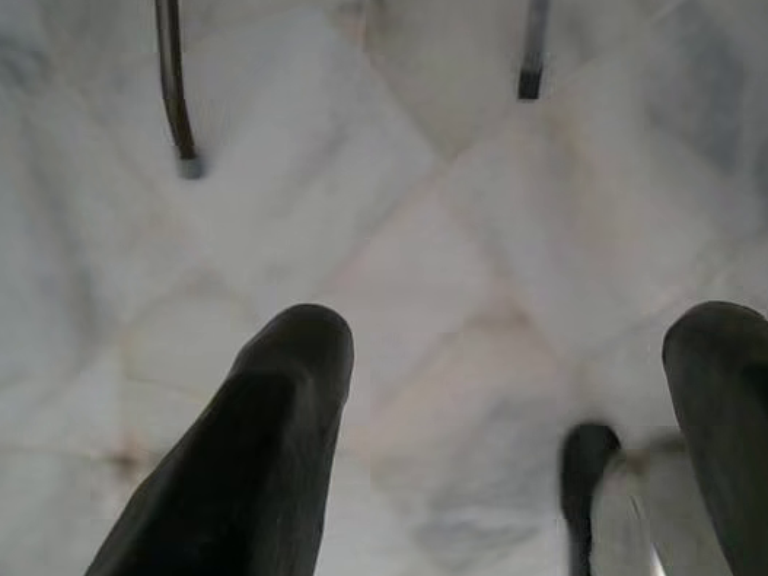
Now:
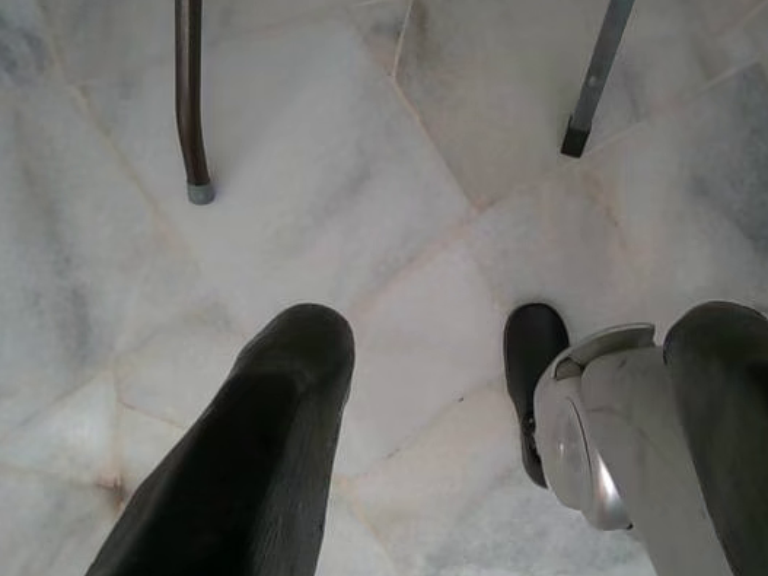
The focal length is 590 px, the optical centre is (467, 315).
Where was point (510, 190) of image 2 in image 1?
[476, 137]
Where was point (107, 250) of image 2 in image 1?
[109, 233]
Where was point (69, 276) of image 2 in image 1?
[75, 261]
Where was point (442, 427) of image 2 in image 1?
[432, 369]
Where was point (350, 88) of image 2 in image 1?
[321, 62]
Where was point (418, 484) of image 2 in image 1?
[414, 428]
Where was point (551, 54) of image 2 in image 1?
[501, 12]
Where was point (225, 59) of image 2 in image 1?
[207, 50]
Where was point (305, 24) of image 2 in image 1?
[277, 11]
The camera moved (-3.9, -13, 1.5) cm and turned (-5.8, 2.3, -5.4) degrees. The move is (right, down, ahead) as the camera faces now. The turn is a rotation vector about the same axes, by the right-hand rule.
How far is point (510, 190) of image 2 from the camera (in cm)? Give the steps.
Match in image 1: (476, 137)
Lens distortion: small
Without the rotation = (476, 137) rotated by (5.8, -2.3, 5.4) degrees = (472, 70)
Disparity in y = 70 - 190 = -120 px
Pixels from centre = 70 - 315 = -245 px
Depth = (focal length · move down - pixels from centre · move ahead) / disparity = (590 · (-13) - (-245) · 1.5) / (-120) = (-7670 - (-367.5)) / (-120) = -7302.5 / (-120) = 60.9 cm
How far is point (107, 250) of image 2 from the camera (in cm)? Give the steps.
Match in image 1: (109, 233)
Lens distortion: small
Without the rotation = (109, 233) rotated by (5.8, -2.3, 5.4) degrees = (80, 132)
Disparity in y = 132 - 250 = -118 px
Pixels from centre = 132 - 315 = -183 px
Depth = (focal length · move down - pixels from centre · move ahead) / disparity = (590 · (-13) - (-183) · 1.5) / (-118) = (-7670 - (-274.5)) / (-118) = -7395.5 / (-118) = 62.7 cm
